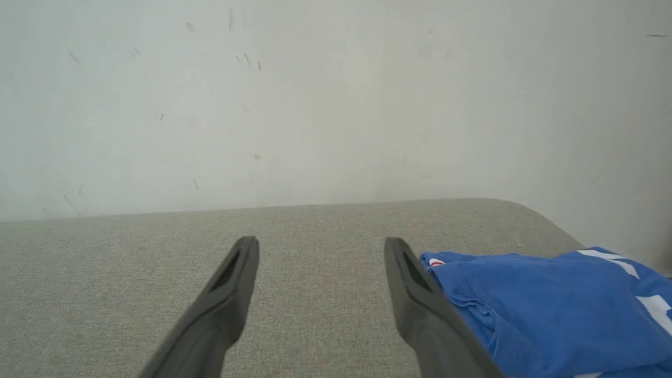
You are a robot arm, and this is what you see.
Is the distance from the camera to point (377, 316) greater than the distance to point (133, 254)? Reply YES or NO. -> NO
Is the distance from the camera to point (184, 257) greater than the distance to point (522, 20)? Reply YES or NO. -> NO
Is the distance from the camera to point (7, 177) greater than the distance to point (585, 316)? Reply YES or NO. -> YES
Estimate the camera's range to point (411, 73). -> 55.4 centimeters
